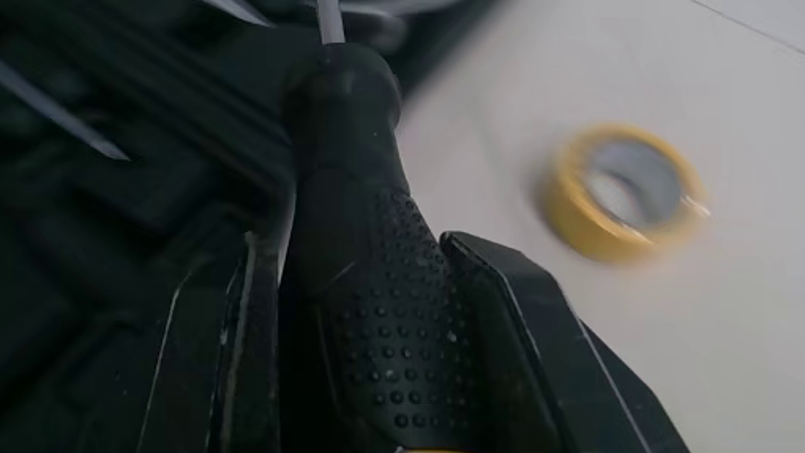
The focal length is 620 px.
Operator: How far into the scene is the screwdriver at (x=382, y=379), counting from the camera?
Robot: 0.066 metres
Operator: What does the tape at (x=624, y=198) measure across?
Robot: 0.048 metres
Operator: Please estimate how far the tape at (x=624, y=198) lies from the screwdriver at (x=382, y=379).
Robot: 0.186 metres
